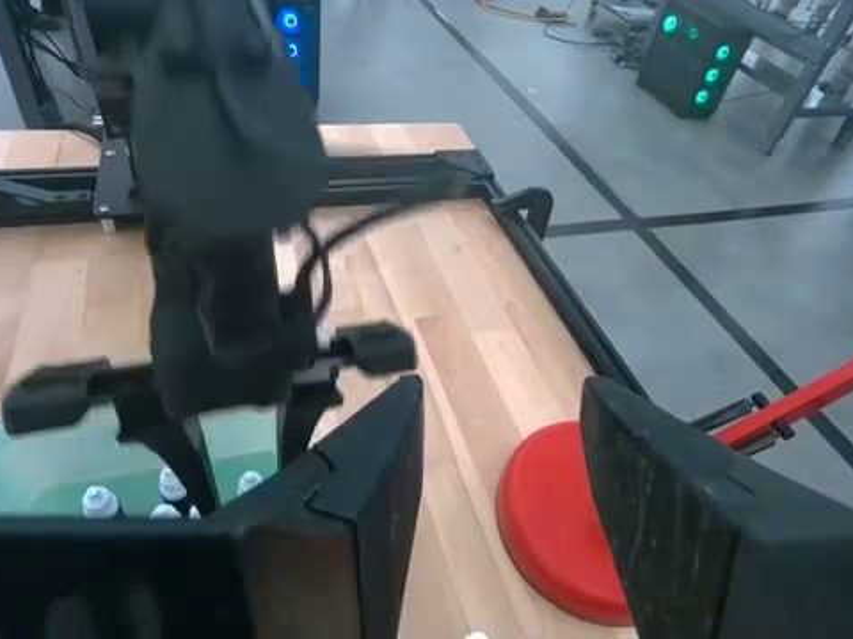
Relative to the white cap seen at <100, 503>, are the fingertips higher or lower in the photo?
Higher

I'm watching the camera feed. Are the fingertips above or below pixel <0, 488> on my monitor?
Above

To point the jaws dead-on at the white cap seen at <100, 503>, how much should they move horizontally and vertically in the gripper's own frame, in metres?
left by 0.216, then down by 0.168

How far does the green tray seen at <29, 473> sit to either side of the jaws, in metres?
left by 0.276

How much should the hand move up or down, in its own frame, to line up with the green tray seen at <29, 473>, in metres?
down by 0.165

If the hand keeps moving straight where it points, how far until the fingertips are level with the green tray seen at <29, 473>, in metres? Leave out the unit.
0.214

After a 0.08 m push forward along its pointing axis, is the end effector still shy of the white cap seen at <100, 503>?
Yes

